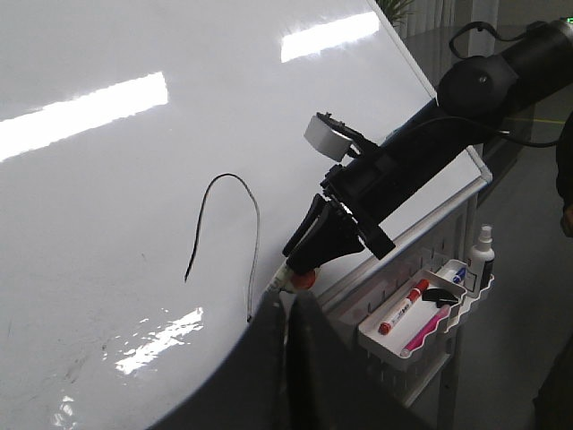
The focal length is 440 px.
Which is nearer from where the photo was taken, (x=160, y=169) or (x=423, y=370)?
(x=160, y=169)

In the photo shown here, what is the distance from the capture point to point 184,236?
17.32 inches

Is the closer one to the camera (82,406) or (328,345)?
(328,345)

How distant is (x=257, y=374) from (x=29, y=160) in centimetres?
38.7

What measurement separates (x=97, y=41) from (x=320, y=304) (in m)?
0.367

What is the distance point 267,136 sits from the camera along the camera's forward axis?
546 millimetres

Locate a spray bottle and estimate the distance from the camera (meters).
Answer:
[483, 255], 0.746 meters

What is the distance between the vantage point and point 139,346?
384 millimetres

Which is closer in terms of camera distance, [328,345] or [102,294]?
[328,345]

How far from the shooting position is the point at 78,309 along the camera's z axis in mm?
369

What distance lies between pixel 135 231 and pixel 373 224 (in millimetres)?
223

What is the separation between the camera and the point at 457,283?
80.0 centimetres

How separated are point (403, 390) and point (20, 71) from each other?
810mm

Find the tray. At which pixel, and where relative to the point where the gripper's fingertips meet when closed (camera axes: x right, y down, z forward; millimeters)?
[380,339], offset (137, 173, 527)

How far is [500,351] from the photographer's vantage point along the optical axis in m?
1.463

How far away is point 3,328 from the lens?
0.338 meters

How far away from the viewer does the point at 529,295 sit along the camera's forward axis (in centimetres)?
166.6

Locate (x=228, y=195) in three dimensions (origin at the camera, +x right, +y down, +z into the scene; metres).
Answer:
(-0.064, -0.002, 0.484)

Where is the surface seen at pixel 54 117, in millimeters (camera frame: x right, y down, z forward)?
(-215, -73, 412)
